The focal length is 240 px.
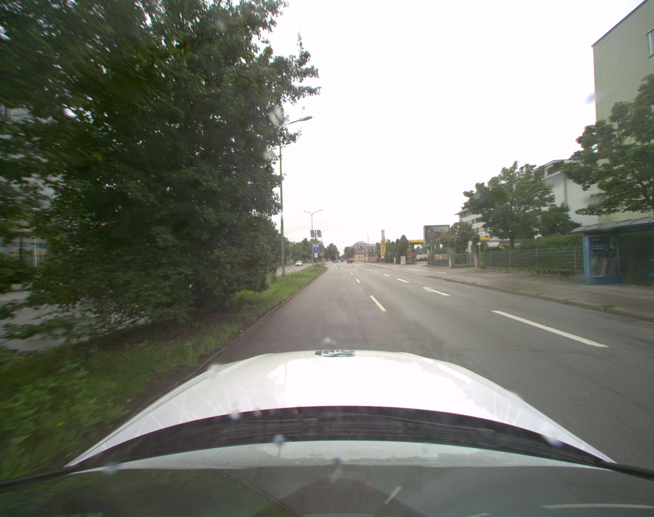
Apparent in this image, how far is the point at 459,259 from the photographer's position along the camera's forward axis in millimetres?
29792

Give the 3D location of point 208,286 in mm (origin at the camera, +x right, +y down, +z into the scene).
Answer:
(-2618, 625, 5203)

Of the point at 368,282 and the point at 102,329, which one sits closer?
the point at 102,329

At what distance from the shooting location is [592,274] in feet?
35.3

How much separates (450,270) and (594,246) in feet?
48.4

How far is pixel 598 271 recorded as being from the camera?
35.4 feet

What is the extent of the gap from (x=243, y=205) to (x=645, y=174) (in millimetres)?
15236

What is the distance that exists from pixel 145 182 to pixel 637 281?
17214mm

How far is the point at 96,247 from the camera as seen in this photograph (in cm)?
375

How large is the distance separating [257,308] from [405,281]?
1317 cm

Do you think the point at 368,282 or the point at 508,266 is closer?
the point at 368,282

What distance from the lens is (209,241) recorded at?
5.04 metres

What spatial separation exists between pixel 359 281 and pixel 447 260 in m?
19.4

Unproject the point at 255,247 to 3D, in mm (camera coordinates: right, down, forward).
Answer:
(-1982, -257, 6384)

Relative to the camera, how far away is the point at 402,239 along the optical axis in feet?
174

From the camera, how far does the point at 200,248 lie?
480cm

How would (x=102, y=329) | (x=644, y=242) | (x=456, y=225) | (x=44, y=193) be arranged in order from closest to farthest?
(x=102, y=329)
(x=644, y=242)
(x=44, y=193)
(x=456, y=225)

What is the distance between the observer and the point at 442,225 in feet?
120

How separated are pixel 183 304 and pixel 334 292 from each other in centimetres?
759

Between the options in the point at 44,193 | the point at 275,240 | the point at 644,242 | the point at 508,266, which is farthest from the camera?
the point at 275,240

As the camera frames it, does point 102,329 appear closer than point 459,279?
Yes

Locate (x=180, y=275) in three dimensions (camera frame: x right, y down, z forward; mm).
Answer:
(-2499, 301, 4056)

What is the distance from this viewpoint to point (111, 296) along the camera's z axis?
3632 mm
